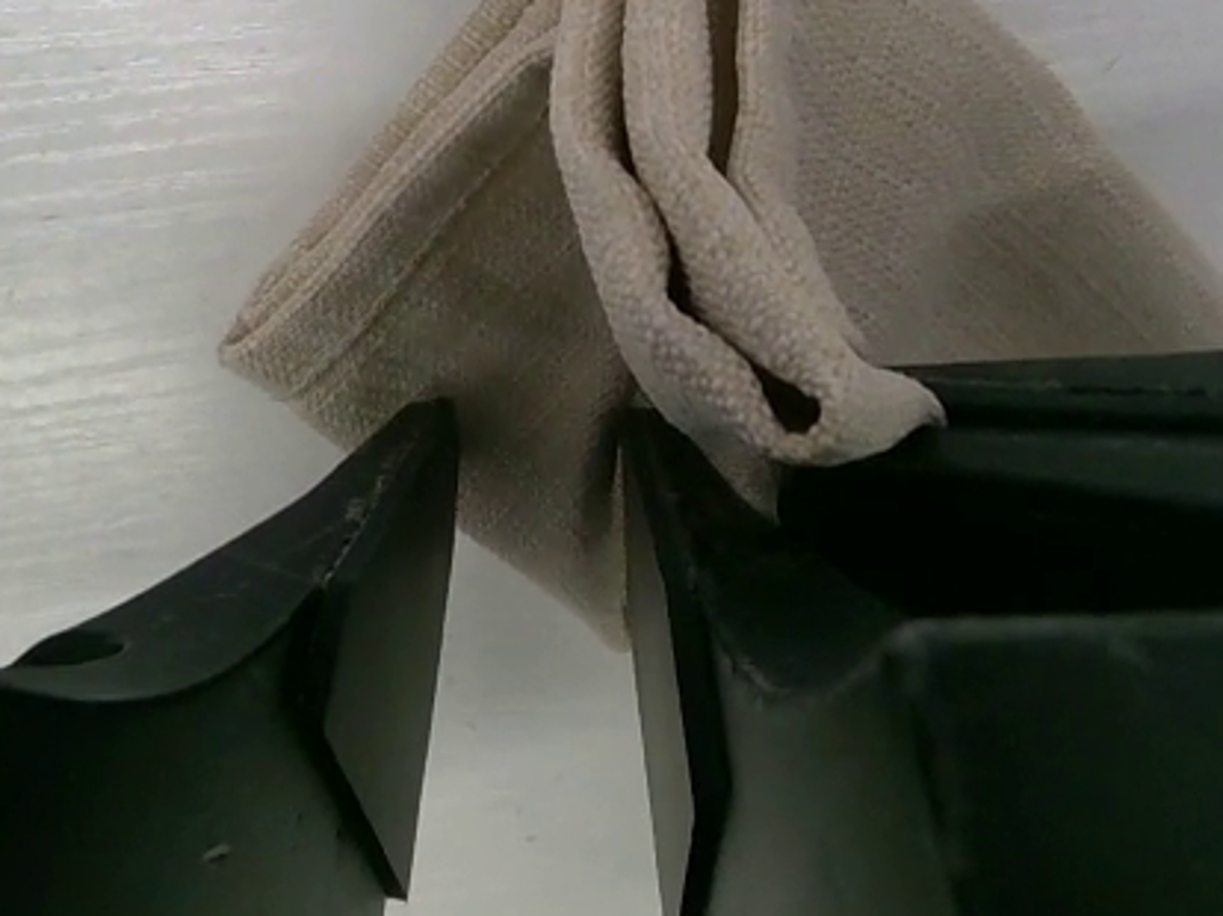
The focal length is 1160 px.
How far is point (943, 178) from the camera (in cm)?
14.1
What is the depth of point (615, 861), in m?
0.192
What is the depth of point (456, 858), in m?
0.187
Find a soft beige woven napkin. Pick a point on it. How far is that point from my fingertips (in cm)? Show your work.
Where the fingertips would meet: at (536, 429), depth ≈ 14.9 cm
Soft beige woven napkin: at (760, 240), depth ≈ 10.1 cm
Forward = object depth − fingertip depth = 10.1 − 14.9 = -4.8 cm
Right of the fingertips ≈ 2.1 cm
Down from the fingertips ≈ -2.2 cm
Total distance = √(forward² + right² + down²) = √((-4.8)² + 2.1² + (-2.2)²) = 5.7 cm
